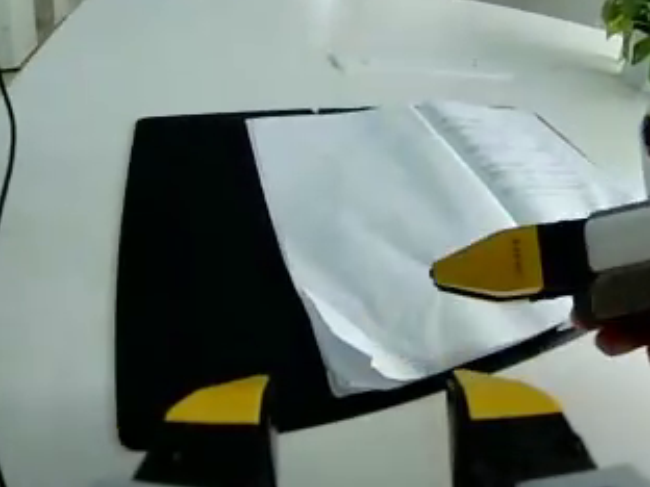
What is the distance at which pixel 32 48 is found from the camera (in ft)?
7.049

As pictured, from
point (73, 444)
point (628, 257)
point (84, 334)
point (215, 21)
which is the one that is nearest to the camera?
point (628, 257)

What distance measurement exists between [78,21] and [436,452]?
813mm

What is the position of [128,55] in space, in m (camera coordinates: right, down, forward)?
(-0.276, -0.247, 0.519)

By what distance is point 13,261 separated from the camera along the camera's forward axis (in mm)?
255

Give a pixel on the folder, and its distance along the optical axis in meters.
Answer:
[190, 284], 0.268 meters

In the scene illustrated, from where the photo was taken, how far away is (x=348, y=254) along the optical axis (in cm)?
29.9

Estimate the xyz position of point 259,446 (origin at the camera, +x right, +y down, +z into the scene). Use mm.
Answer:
(-13, 41, 80)

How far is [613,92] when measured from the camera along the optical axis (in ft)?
2.242

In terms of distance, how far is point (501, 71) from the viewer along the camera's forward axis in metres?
0.642

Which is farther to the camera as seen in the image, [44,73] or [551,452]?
[44,73]

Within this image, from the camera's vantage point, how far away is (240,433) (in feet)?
0.274

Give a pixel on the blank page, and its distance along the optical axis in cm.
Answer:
(376, 221), 32.5 cm

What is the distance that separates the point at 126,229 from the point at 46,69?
363 mm

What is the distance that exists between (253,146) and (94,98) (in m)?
0.210

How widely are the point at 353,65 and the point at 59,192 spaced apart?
1.356 feet

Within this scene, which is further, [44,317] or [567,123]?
[567,123]

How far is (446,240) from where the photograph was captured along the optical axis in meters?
0.313

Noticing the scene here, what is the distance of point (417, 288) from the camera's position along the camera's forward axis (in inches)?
11.05
